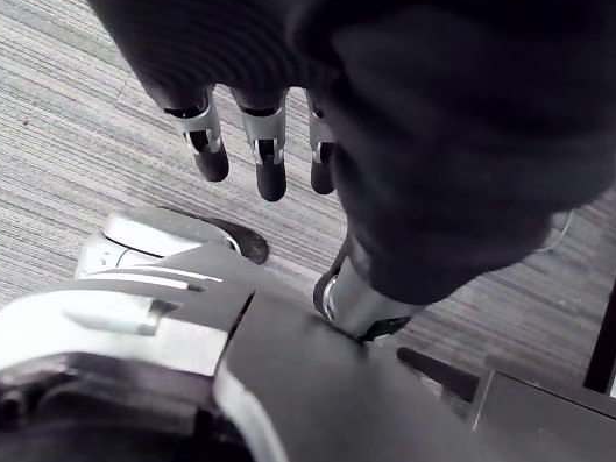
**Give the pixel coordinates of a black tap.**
I'd need a view that shows the black tap, and this one doesn't.

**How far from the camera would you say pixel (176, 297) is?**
Maybe 101 mm.

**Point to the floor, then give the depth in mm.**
(34, 123), 520 mm

